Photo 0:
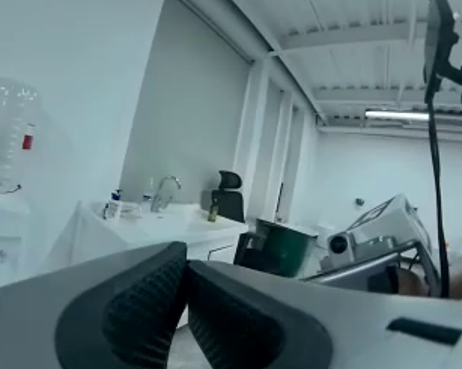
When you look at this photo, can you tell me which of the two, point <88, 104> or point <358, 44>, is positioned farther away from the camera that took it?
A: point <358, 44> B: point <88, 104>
A
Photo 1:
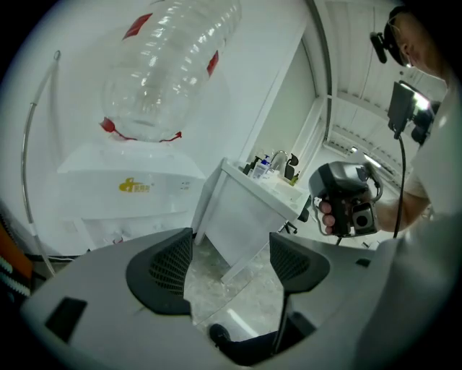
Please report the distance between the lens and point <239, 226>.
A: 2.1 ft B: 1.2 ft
A
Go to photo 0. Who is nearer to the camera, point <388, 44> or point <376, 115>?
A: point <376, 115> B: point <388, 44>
B
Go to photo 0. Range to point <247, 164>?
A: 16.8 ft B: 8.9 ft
B
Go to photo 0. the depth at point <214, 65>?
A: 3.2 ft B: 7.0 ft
B
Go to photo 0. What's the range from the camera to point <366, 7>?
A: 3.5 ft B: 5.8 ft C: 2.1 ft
B
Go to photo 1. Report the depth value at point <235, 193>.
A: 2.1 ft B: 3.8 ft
A
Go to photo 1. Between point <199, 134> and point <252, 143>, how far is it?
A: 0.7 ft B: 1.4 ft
B
